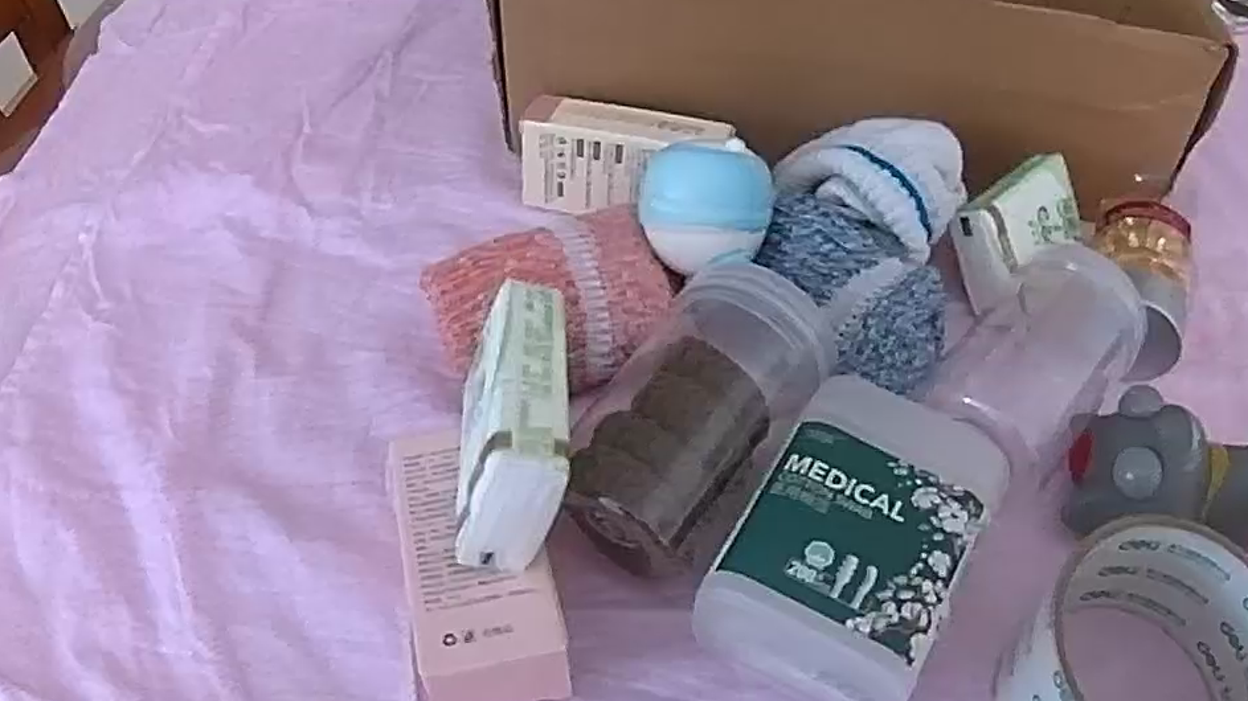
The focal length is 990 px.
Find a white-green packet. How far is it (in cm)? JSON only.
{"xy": [515, 430], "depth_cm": 23.1}
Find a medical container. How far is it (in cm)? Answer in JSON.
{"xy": [839, 549], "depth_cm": 25.4}
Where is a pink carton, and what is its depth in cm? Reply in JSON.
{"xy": [482, 589], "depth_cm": 25.8}
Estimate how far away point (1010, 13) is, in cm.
31.4
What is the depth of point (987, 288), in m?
0.347
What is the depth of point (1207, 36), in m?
0.329
